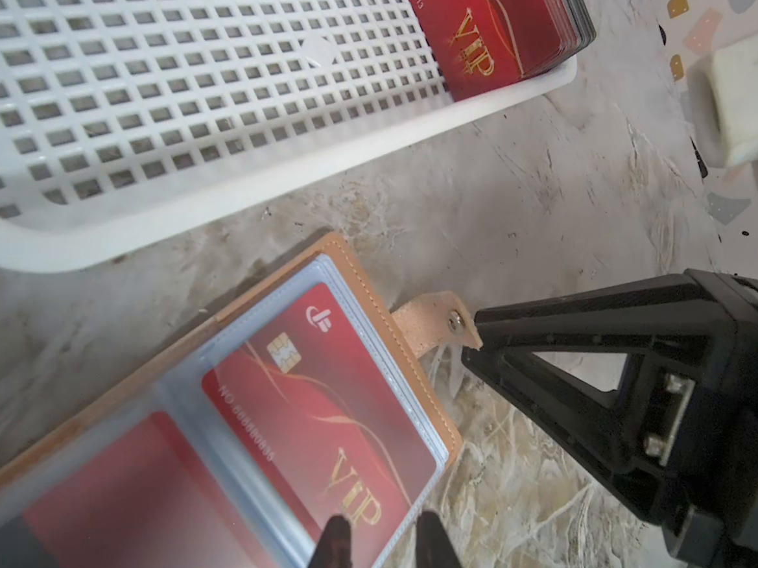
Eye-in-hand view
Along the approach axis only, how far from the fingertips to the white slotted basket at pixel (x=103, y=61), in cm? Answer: 8.4
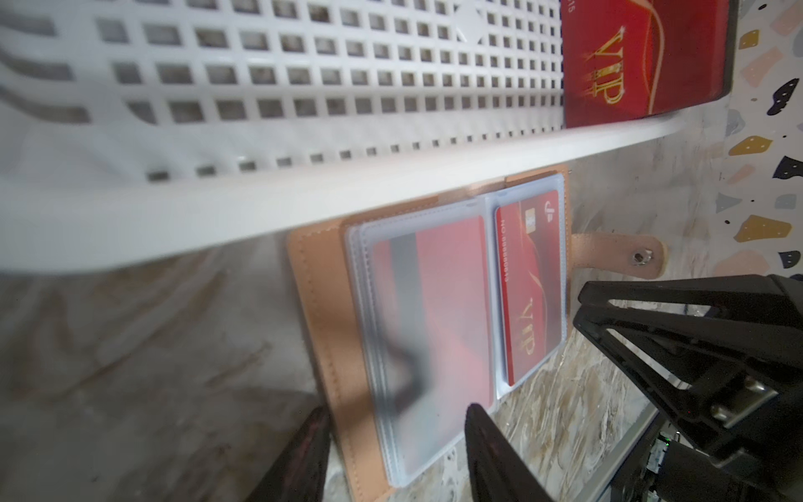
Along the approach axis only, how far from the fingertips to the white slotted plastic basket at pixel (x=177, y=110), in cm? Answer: 1.2
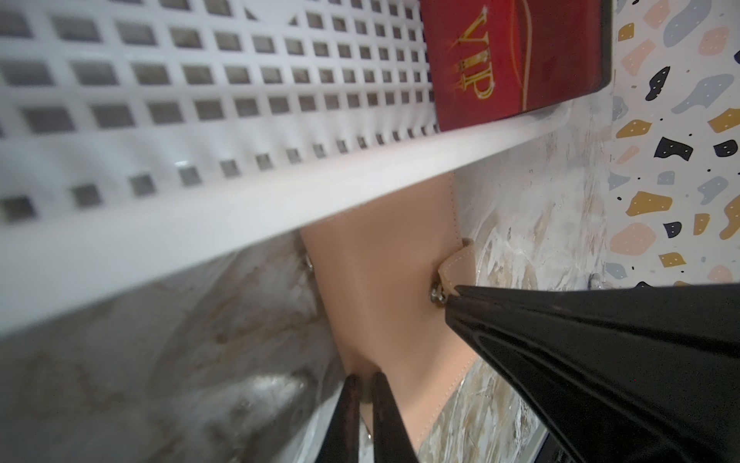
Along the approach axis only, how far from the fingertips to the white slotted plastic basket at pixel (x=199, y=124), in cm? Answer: 1.0
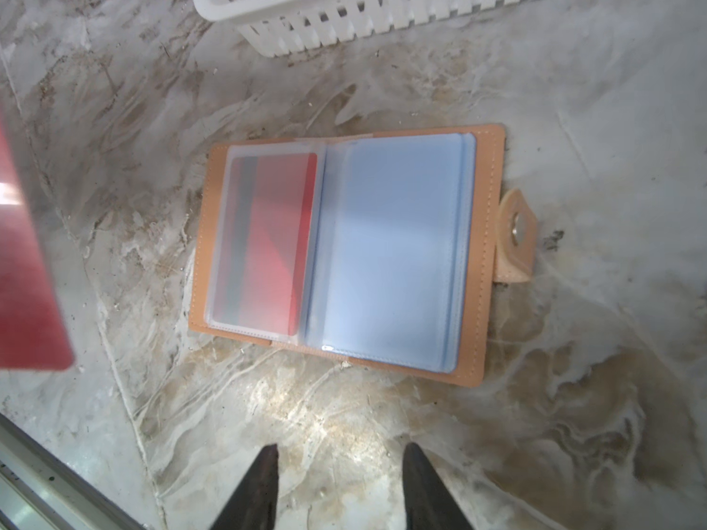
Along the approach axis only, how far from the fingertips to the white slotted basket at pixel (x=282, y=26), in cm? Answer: 13.1
